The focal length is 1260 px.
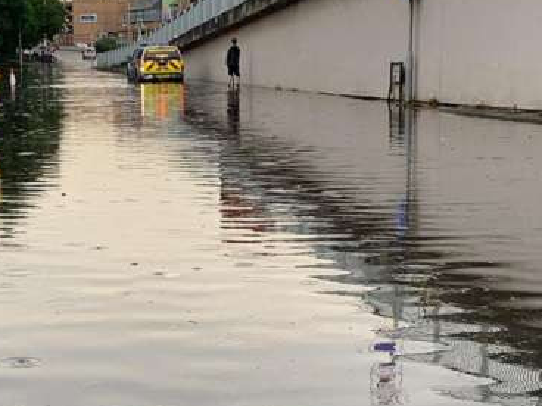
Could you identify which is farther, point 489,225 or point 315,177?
point 315,177

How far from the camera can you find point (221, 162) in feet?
51.7

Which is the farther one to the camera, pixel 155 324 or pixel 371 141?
pixel 371 141

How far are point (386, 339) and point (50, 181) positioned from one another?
798 cm

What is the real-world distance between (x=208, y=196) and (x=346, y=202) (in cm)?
135

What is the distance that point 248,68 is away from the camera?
48.9m

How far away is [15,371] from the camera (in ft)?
17.4

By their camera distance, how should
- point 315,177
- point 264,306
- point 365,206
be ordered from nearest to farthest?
point 264,306 < point 365,206 < point 315,177

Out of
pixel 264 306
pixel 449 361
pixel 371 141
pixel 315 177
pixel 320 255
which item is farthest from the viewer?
pixel 371 141

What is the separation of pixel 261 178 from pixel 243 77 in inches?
1432

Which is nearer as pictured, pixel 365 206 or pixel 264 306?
pixel 264 306

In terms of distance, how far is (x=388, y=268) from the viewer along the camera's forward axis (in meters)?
7.98

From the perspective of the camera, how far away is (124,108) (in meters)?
31.9

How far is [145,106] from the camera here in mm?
32600

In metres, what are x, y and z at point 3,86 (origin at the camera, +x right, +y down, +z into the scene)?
(-11.10, -4.87, 52.18)

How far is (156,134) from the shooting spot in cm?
2134

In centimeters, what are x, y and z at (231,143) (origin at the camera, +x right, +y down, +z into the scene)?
(-59, -90, 1904)

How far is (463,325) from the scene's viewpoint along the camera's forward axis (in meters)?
6.31

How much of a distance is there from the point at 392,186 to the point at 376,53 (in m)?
20.8

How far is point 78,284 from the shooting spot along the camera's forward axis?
7408mm

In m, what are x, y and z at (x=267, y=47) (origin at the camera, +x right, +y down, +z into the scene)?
(-0.13, -5.57, 45.36)

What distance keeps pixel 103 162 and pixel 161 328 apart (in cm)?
989

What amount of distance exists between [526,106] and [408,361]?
19.6m
